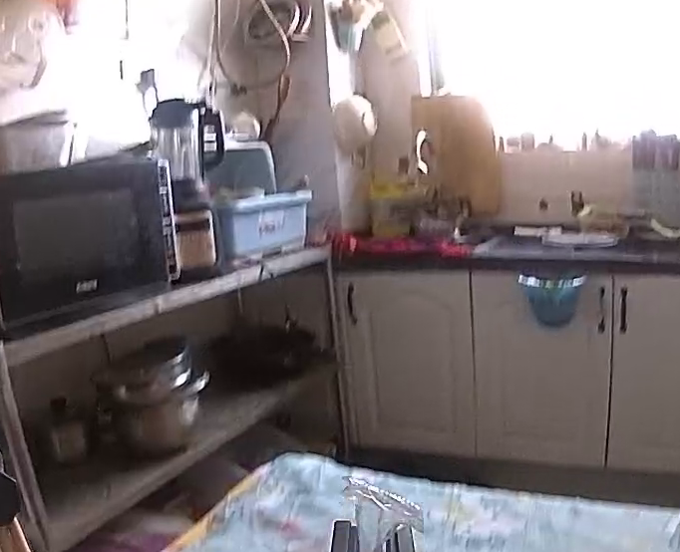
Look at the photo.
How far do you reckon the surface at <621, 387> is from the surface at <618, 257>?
0.37 m.
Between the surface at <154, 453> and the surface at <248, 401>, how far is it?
0.38 m.
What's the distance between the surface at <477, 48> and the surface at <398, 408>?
1.42 m.
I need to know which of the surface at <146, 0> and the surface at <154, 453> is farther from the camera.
The surface at <146, 0>.
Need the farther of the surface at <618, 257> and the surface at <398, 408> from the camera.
The surface at <398, 408>.
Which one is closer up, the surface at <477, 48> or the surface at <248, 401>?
The surface at <248, 401>.
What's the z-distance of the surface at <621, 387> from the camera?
1.60 m.
